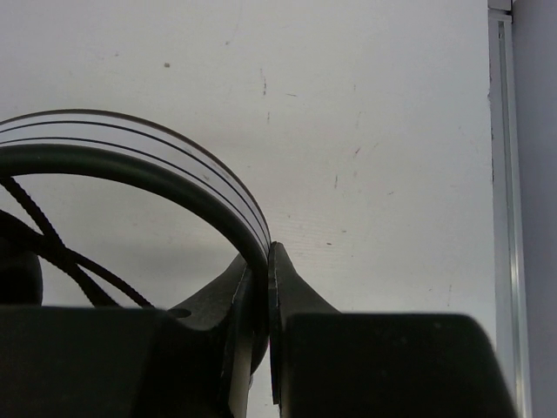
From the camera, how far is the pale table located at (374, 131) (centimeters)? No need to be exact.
39 centimeters
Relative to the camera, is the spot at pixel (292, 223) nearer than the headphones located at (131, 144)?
no
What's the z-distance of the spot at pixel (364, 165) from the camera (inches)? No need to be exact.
15 inches
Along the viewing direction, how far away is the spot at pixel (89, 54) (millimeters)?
371 millimeters
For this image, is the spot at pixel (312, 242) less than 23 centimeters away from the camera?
no
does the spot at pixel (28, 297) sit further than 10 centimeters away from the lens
yes
